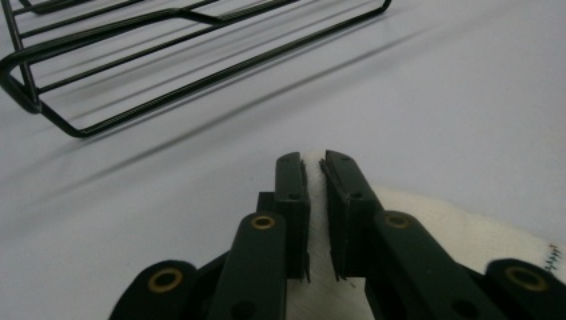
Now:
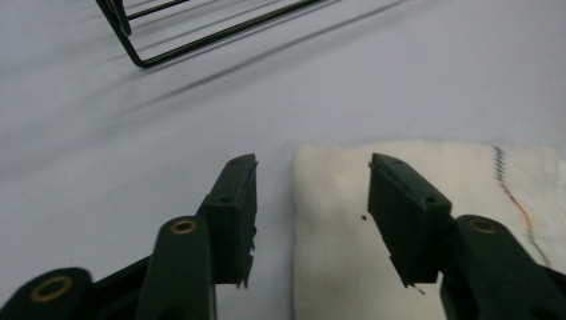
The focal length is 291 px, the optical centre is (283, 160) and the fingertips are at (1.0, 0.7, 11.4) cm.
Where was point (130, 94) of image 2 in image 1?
[61, 171]
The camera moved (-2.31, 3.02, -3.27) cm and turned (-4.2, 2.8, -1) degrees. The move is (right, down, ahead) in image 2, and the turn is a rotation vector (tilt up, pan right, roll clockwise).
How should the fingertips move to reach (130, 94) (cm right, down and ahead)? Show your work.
In image 1: (61, 171)
Lens distortion: small
Corrected for the turn = (61, 171) rotated by (4.2, -2.8, 1) degrees = (38, 146)
Parallax in x = 38 - 130 = -92 px
Pixels from centre = 38 - 283 = -245 px
Depth = (focal length * move right - pixels from centre * move ahead) / parallax = (291 * (-2.31) - (-245) * (-3.27)) / (-92) = (-672.21 - 801.15) / (-92) = -1473.36 / (-92) = 16.0 cm
Right of the camera = (x - centre x) * depth / focal length = (130 - 283) * 16.0 / 291 = -8.4 cm
Down from the camera = (y - centre y) * depth / focal length = (94 - 160) * 16.0 / 291 = -3.6 cm
From the fingertips = (right, down, depth) - fingertips = (-8.4, -3.6, 16.0) - (1.0, 0.7, 11.4) = (-9.4, -4.3, 4.6) cm
If I closed now, would that point be between the fingertips? no
